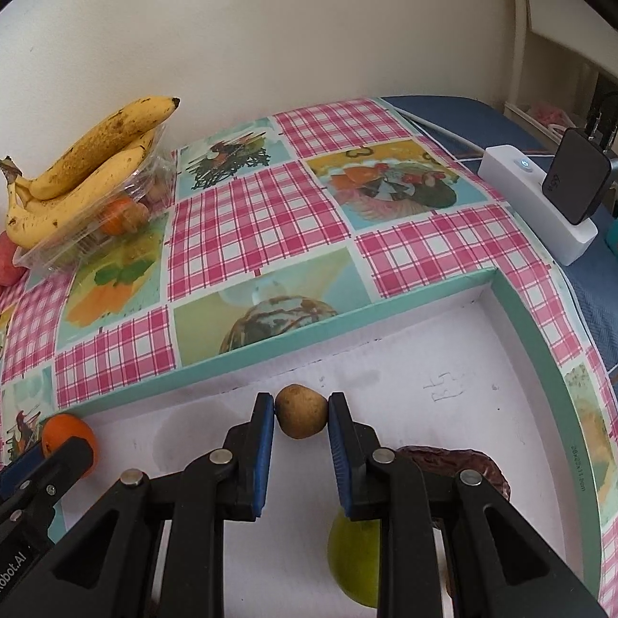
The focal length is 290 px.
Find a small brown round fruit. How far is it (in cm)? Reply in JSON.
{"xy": [301, 417], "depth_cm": 11.5}
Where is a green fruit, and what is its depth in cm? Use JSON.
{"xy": [353, 561], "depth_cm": 7.6}
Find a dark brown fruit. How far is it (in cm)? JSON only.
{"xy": [451, 464], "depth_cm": 9.2}
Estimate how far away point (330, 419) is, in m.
0.112
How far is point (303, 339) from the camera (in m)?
0.129
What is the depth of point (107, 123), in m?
0.165
